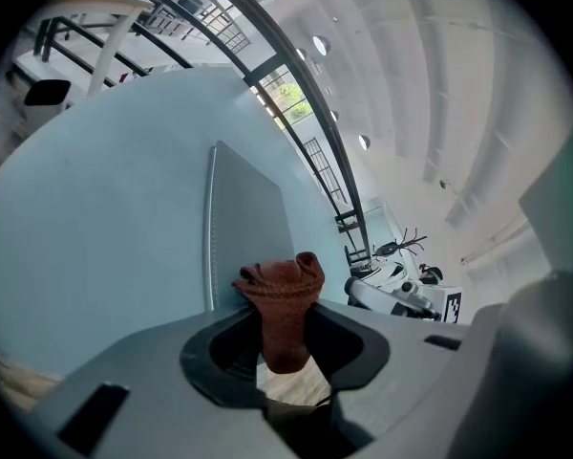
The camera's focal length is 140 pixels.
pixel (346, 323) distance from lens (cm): 6.1
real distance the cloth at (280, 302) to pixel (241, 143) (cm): 24.5
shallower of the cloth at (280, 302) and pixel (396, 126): cloth at (280, 302)
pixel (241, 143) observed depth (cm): 21.7
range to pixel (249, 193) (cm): 17.3
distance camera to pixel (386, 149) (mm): 4422
